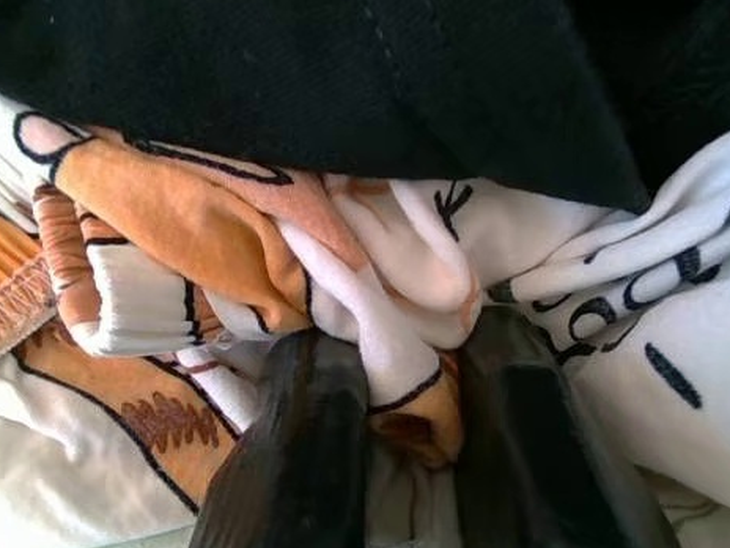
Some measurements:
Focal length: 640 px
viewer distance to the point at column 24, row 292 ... 0.10 meters
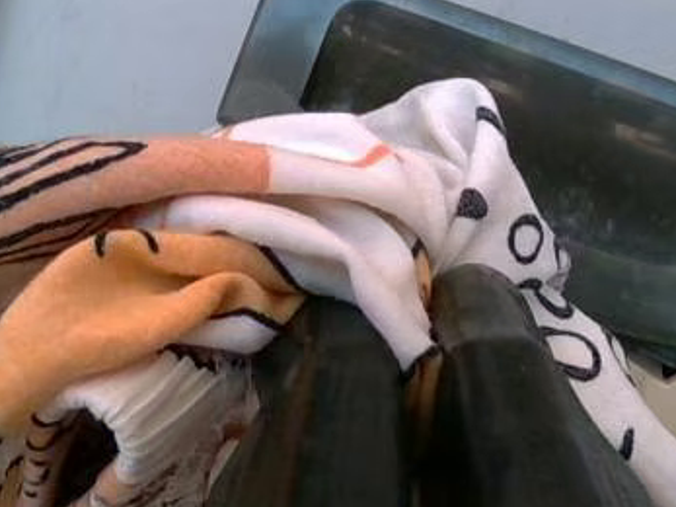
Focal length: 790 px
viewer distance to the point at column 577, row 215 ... 0.54 meters
